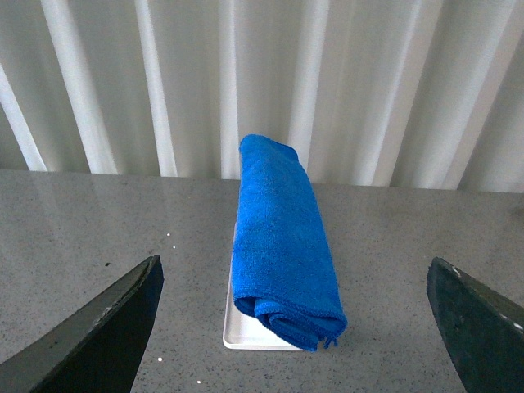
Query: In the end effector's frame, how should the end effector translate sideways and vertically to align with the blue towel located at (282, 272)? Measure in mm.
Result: right: 11 millimetres and down: 138 millimetres
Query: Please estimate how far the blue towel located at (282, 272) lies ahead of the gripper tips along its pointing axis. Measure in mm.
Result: 152 millimetres
